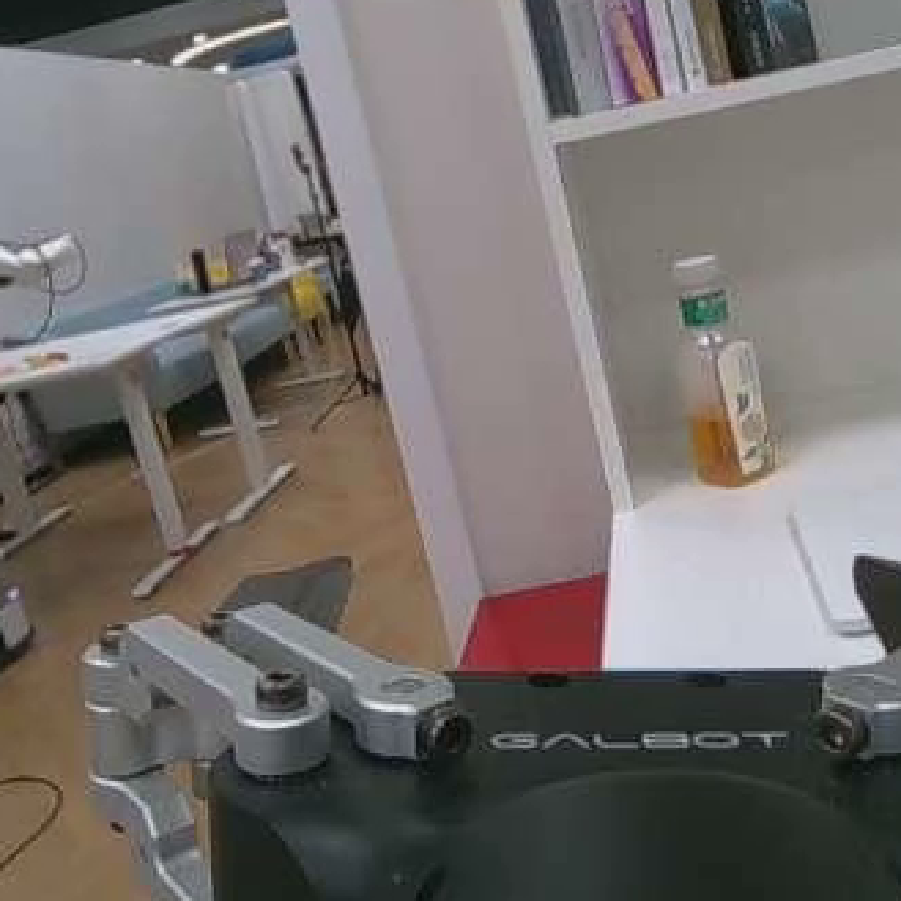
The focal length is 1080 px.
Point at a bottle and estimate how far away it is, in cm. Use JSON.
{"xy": [718, 362], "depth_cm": 90.6}
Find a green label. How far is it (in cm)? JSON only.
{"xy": [699, 313], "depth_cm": 90.4}
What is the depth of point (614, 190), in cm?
110.3
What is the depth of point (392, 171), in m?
1.118
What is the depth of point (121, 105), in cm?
539.7
